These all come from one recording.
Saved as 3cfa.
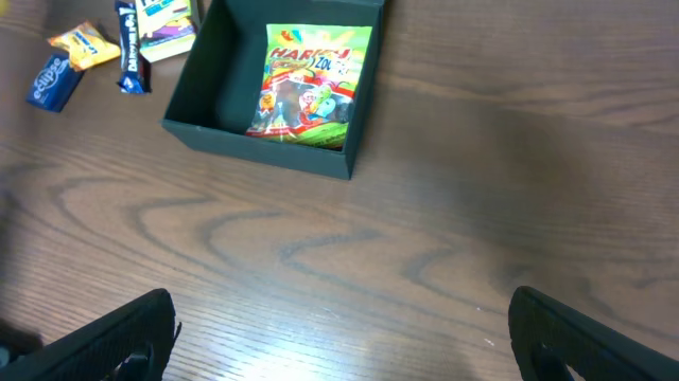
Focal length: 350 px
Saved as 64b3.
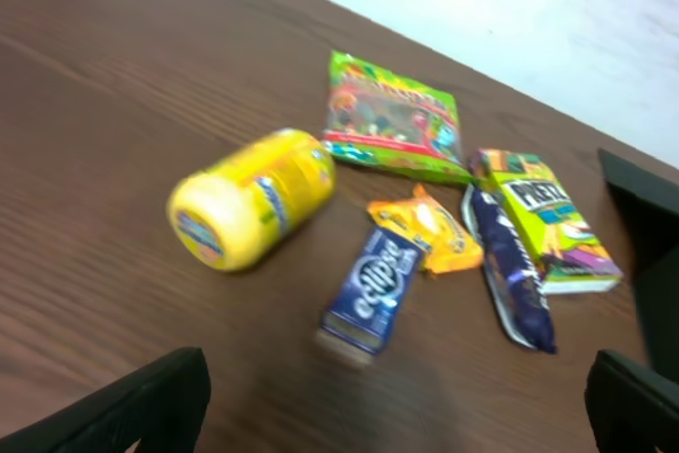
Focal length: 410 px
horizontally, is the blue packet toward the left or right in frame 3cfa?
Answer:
left
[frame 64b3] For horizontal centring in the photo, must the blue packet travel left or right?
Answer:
left
